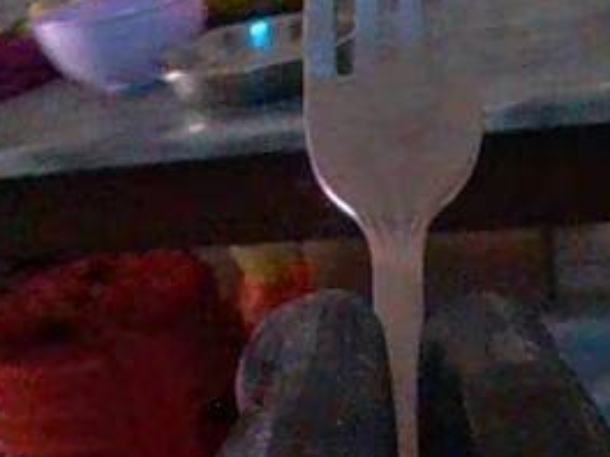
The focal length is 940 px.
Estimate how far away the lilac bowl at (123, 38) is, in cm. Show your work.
Real size ≈ 12.2 cm
Edges: (48, 54), (204, 22)
Size in the image = √((204 - 48)² + (54 - 22)²) = 159 px
Depth = focal length × real size / size in the image = 940 × 12.2 / 159 = 72.1 cm
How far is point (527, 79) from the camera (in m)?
0.572
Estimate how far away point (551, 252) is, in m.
1.097
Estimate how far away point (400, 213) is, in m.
0.112
